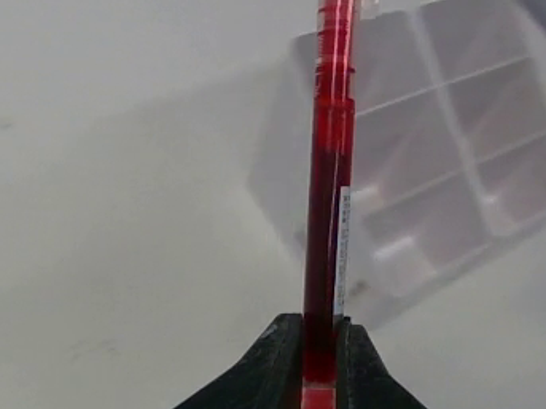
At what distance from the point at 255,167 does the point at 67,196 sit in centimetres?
12.3

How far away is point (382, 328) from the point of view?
42.3 centimetres

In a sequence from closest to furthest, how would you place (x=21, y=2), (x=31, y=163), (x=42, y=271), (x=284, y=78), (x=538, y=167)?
(x=284, y=78), (x=42, y=271), (x=31, y=163), (x=538, y=167), (x=21, y=2)

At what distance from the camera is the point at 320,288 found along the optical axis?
144 mm

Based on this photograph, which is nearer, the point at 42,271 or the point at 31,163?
the point at 42,271

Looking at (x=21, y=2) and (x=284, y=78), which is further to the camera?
(x=21, y=2)

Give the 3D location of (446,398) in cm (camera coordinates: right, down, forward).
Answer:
(11.8, 13.2, 40.5)

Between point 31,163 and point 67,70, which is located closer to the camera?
point 31,163

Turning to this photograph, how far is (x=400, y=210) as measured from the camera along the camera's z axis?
391 mm

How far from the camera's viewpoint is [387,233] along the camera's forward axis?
0.420m

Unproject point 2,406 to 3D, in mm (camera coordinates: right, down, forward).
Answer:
(-145, 109, 344)

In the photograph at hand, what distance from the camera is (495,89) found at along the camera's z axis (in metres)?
0.453

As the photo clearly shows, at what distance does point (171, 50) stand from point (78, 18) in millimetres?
71

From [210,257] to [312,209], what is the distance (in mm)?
282

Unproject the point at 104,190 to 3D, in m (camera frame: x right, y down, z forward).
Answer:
(-0.110, -0.008, 0.430)

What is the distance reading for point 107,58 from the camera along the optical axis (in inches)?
19.37

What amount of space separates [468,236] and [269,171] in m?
0.141

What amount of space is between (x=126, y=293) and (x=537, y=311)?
0.304 metres

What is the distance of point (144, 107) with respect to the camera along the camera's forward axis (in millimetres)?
476

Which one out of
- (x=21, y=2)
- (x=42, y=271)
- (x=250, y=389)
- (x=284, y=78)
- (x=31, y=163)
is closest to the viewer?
(x=250, y=389)

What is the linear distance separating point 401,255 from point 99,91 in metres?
0.248

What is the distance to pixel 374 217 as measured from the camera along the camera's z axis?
0.373 meters

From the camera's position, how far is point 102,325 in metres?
0.380
